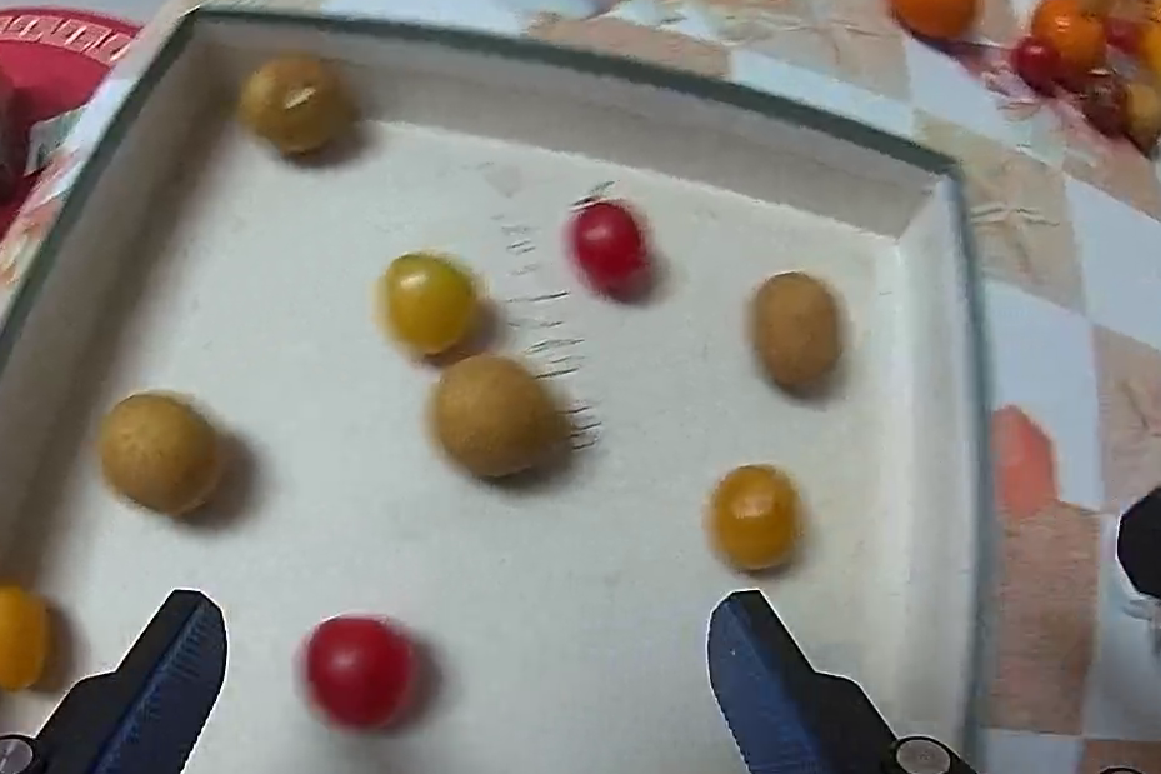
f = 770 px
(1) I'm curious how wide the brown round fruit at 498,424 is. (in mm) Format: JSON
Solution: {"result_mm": 23}
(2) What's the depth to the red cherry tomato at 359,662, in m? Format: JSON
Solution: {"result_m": 0.131}
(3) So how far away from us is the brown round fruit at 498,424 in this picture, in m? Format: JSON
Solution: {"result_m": 0.145}
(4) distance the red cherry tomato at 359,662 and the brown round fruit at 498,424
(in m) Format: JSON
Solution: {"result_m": 0.051}
